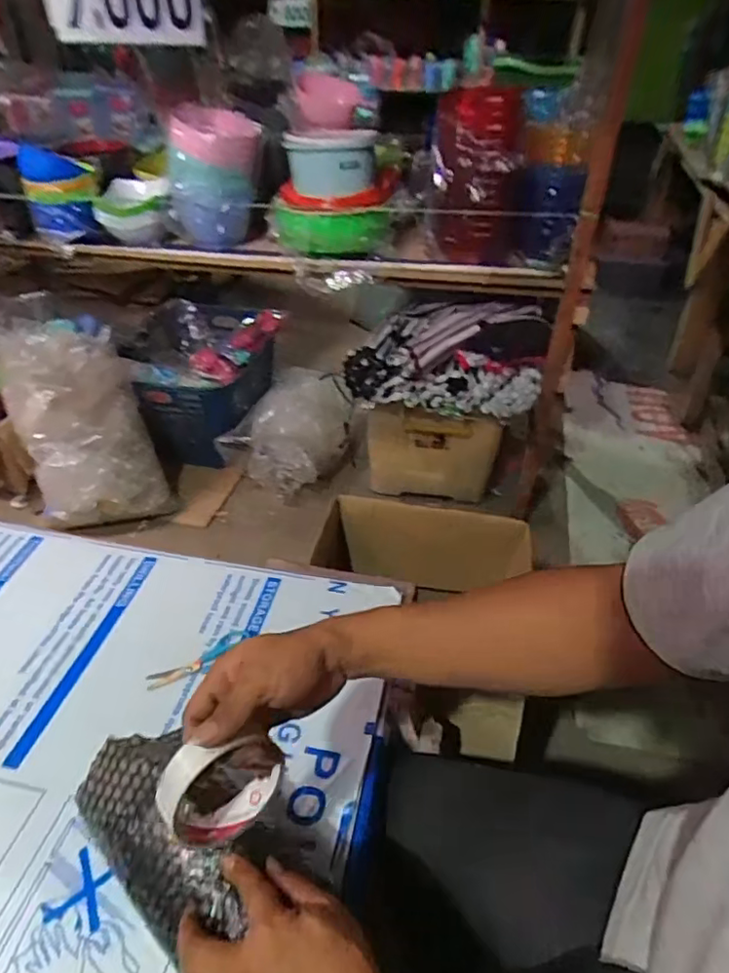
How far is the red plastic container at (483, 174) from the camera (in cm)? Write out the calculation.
Endpoints: (480, 85), (472, 264)
Physical span ≈ 34.9 cm
Span in pixels = √((480 - 472)² + (264 - 85)²) = 179 px
Focal length ≈ 580 px
Depth = focal length · physical span / span in pixels = 580 · 34.9 / 179 = 113.1 cm
